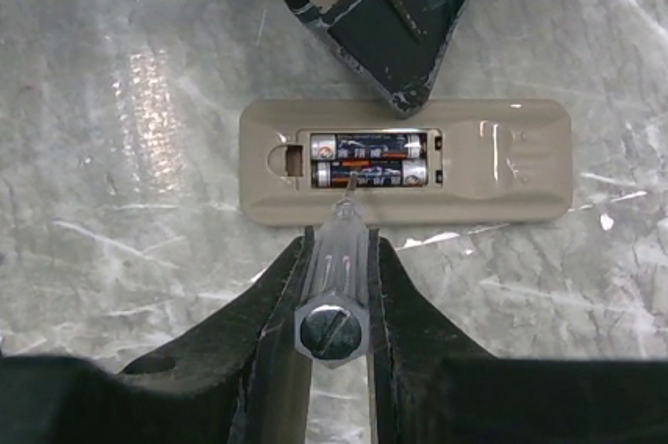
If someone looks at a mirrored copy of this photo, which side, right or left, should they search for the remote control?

left

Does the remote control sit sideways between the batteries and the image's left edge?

no

